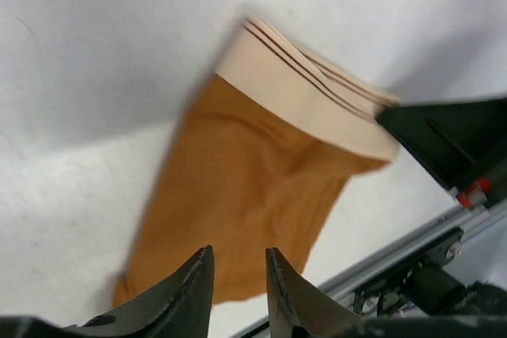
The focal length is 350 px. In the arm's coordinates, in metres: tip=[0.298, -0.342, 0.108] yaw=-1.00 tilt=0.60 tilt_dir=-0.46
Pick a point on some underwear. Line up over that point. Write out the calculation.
Underwear: pixel (237, 210)
Spot straight below the gripper: (170, 167)
Gap right in the image ≈ 0.045 m
Gap up in the image ≈ -0.045 m
Image right, in the arm's axes = (cos(yaw), sin(yaw)) = (cos(-1.00), sin(-1.00)) = (0.540, -0.841)
Image up, in the arm's axes = (-sin(yaw), cos(yaw)) = (0.841, 0.540)
Move = gap right × image right + gap up × image up = 0.045 × (0.540, -0.841) + (-0.045) × (0.841, 0.540) = (-0.014, -0.062) m
Target = tip + move = (0.298, -0.342) + (-0.014, -0.062) = (0.284, -0.404) m
Distance to move = √((-0.014)² + (-0.062)²) = 0.064 m
Lined up before the move (within 0.02 m)? 0.064 ≥ 0.02, so no
